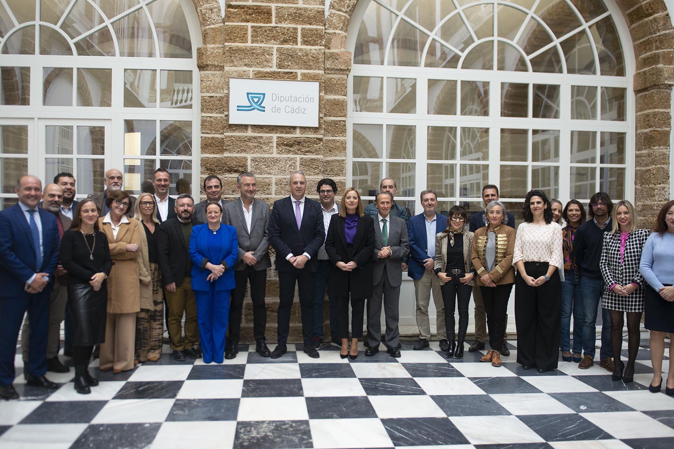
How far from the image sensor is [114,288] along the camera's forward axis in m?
4.14

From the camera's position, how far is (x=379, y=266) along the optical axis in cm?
499

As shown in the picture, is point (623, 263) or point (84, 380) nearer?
point (84, 380)

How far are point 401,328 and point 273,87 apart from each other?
10.2ft

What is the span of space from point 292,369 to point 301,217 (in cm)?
147

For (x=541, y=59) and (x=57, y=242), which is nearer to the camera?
(x=57, y=242)

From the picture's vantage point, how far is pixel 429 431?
3179 mm

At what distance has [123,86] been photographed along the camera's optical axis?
218 inches

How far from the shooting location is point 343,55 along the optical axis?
552cm

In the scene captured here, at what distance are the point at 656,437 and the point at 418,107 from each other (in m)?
4.09

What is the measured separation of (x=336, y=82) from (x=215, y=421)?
3.81 metres

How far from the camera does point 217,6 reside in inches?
209

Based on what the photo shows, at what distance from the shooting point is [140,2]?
18.1ft

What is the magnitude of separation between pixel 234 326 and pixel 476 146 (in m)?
3.61

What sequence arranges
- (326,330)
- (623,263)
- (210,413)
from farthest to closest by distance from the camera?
1. (326,330)
2. (623,263)
3. (210,413)

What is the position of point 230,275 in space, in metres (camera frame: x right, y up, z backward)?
(-0.99, -0.48, -4.57)

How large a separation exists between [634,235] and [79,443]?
4.52m

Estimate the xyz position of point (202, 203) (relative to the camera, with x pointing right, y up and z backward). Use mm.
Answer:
(-1366, 213, -4973)

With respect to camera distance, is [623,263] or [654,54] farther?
[654,54]

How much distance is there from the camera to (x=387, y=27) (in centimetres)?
597

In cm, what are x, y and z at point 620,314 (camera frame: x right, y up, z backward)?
(253, -81, -451)

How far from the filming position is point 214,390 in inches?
149

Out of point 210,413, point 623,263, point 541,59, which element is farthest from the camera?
point 541,59
